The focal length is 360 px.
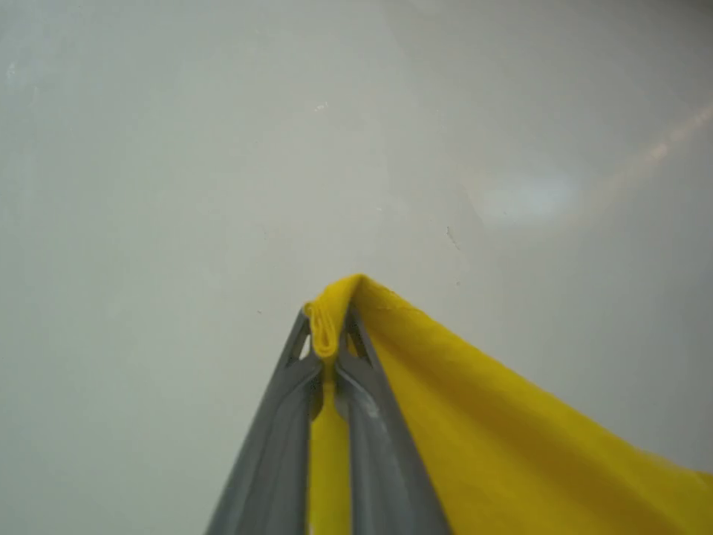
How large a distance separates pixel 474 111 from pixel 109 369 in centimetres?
43.4

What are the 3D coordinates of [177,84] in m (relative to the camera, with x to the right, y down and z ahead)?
(-0.182, -0.187, 0.365)

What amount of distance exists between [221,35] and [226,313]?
0.312 meters

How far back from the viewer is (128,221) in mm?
309

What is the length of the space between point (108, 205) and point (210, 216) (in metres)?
0.091

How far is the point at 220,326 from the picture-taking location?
11.93 inches

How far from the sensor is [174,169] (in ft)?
1.089

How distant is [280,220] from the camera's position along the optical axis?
332mm

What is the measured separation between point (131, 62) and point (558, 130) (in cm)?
47.6

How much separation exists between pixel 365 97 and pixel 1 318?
39.0cm

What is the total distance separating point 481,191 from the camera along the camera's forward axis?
392 mm

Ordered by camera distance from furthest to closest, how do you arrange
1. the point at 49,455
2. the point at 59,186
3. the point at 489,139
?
the point at 489,139
the point at 59,186
the point at 49,455

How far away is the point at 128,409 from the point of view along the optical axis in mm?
272

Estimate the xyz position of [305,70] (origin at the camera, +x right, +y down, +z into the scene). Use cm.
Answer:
(-5.4, -20.6, 38.6)

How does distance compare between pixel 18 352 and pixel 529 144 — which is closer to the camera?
pixel 18 352

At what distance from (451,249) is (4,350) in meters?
0.416

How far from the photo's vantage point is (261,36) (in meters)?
0.400

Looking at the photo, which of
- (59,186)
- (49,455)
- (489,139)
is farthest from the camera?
(489,139)

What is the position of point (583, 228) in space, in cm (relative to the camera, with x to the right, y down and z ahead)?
(25.8, -4.4, 42.3)

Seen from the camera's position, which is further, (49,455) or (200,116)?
(200,116)

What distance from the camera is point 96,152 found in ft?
1.082

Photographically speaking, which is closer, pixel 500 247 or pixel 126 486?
pixel 126 486

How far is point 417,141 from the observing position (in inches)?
14.97
